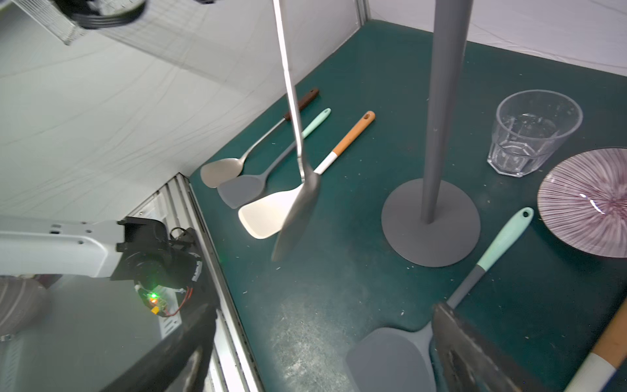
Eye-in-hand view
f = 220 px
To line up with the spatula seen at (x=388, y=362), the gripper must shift right.
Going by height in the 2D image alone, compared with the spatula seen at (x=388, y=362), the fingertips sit higher.
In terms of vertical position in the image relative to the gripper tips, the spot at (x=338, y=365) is further down.
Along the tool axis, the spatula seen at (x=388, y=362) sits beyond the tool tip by 9.9 cm.
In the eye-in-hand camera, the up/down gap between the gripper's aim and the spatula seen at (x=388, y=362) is 22.1 cm down.
